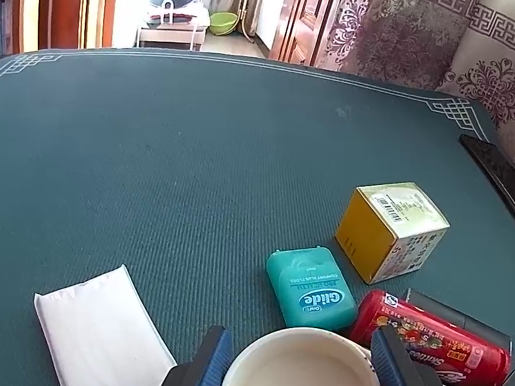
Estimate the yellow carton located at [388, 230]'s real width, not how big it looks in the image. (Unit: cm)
6.7 centimetres
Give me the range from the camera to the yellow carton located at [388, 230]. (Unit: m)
0.192 metres
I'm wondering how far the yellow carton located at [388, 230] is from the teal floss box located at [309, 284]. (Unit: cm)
5.4 centimetres
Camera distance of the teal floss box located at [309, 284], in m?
0.185 metres
